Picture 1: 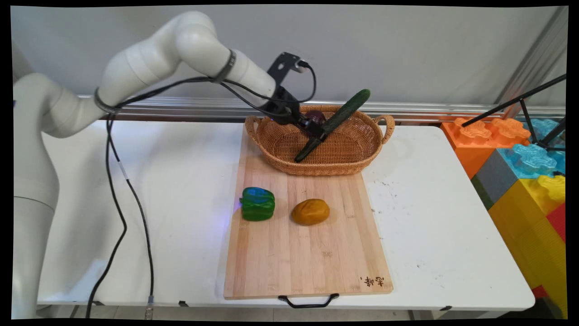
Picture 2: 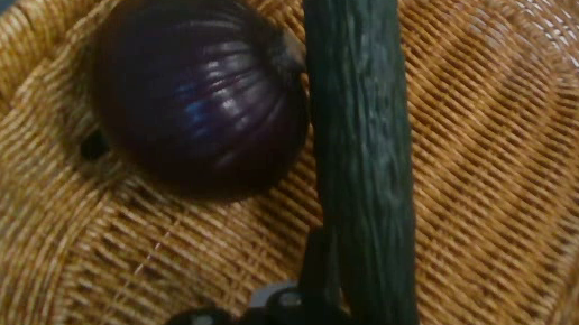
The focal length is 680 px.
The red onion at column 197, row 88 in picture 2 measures 8.0cm across.
